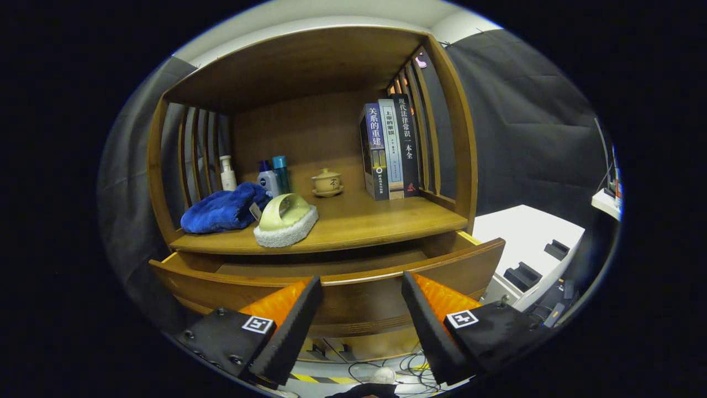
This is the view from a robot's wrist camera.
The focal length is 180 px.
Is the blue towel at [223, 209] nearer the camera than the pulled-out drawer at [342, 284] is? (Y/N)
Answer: N
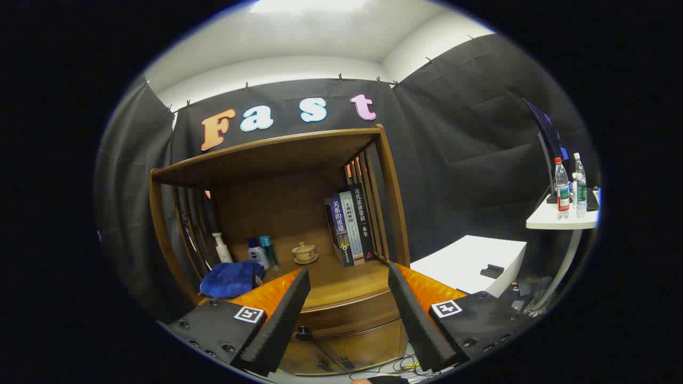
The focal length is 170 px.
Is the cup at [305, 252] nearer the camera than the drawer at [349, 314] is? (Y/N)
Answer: N
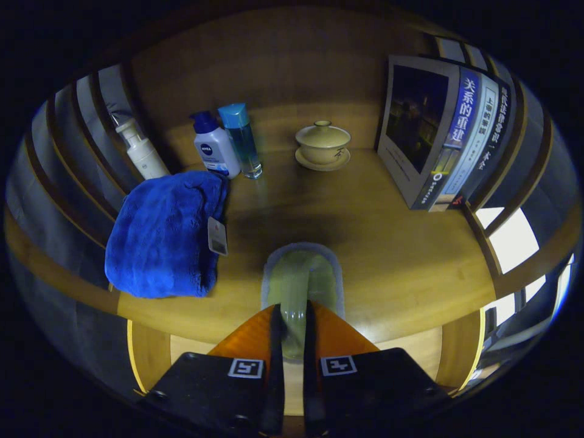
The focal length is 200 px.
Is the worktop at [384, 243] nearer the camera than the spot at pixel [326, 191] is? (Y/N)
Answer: Y
